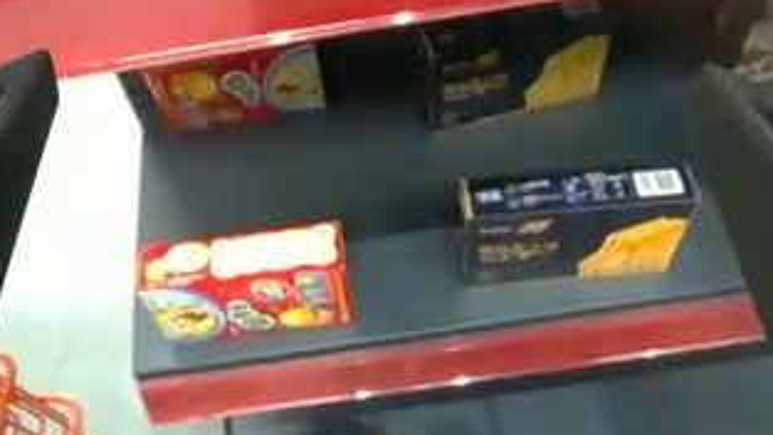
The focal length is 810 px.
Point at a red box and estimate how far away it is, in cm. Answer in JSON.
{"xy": [233, 285], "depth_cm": 64.0}
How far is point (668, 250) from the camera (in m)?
0.657
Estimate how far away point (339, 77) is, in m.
0.851
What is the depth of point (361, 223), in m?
0.750
